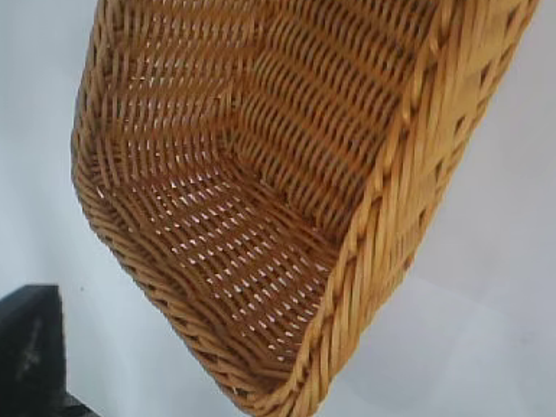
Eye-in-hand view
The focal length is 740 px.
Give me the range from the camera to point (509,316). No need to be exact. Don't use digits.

two hundred ninety-six millimetres

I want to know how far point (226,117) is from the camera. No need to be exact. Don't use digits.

three hundred ninety-two millimetres

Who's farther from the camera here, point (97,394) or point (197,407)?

point (97,394)

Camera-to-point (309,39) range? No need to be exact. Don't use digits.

three hundred fifty-one millimetres

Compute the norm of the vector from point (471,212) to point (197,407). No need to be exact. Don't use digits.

two hundred thirty-nine millimetres

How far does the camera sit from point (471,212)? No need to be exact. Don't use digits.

three hundred three millimetres

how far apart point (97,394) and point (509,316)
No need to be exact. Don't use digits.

three hundred forty-five millimetres

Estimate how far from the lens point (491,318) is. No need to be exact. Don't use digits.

three hundred two millimetres

